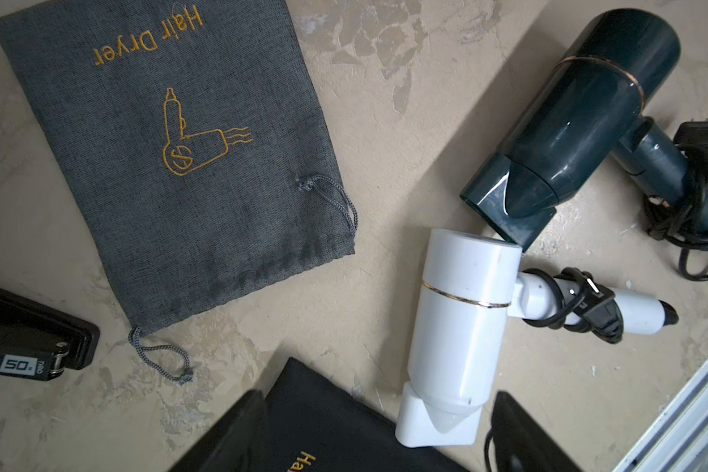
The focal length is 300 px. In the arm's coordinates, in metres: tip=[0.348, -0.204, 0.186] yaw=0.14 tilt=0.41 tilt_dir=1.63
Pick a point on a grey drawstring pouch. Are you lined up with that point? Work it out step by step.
Grey drawstring pouch: pixel (160, 66)
Spot straight below the gripper: (373, 286)
Gap right in the image ~ -0.163 m
Gap up in the image ~ 0.165 m
Image right, in the arm's axes = (cos(yaw), sin(yaw)) = (cos(0.14), sin(0.14)) = (0.990, 0.140)
Image up, in the arm's axes = (-sin(yaw), cos(yaw)) = (-0.140, 0.990)
Move = gap right * image right + gap up * image up = -0.163 * (0.990, 0.140) + 0.165 * (-0.140, 0.990) = (-0.184, 0.141) m
New position = tip + move = (0.348, -0.204) + (-0.184, 0.141) = (0.164, -0.063) m
Length of the move = sqrt((-0.184)**2 + 0.141**2) = 0.232 m
Lined up (within 0.02 m)? 0.232 >= 0.02, so no
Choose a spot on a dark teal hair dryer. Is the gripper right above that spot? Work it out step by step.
Dark teal hair dryer: pixel (584, 120)
Spot straight below the gripper: (373, 286)
Gap right in the image ~ 0.141 m
Gap up in the image ~ 0.117 m
Image right, in the arm's axes = (cos(yaw), sin(yaw)) = (cos(0.14), sin(0.14)) = (0.990, 0.140)
Image up, in the arm's axes = (-sin(yaw), cos(yaw)) = (-0.140, 0.990)
Move = gap right * image right + gap up * image up = 0.141 * (0.990, 0.140) + 0.117 * (-0.140, 0.990) = (0.123, 0.136) m
New position = tip + move = (0.348, -0.204) + (0.123, 0.136) = (0.471, -0.068) m
Length of the move = sqrt(0.123**2 + 0.136**2) = 0.183 m
Lined up (within 0.02 m)? 0.183 >= 0.02, so no
